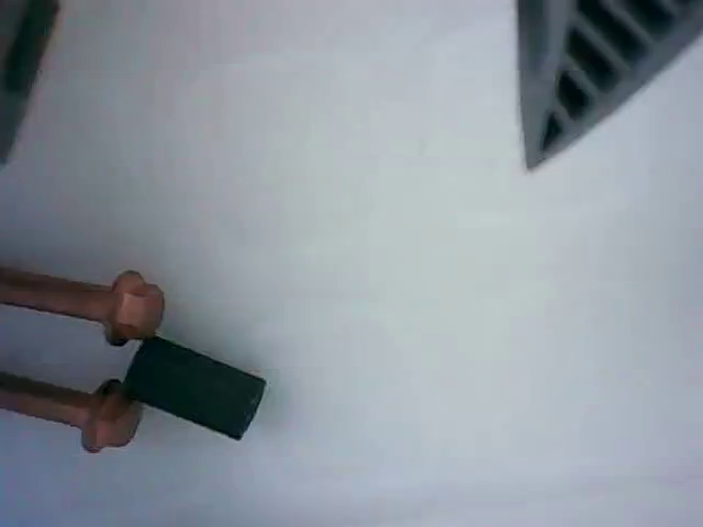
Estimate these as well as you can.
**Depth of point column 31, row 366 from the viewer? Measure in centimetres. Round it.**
~26 cm.

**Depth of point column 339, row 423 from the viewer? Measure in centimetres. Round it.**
~26 cm.

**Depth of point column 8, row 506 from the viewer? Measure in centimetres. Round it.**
~25 cm.

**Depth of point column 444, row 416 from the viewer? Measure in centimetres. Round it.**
~27 cm.

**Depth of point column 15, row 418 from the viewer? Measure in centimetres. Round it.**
~25 cm.

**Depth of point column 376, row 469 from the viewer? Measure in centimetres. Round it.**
~26 cm.

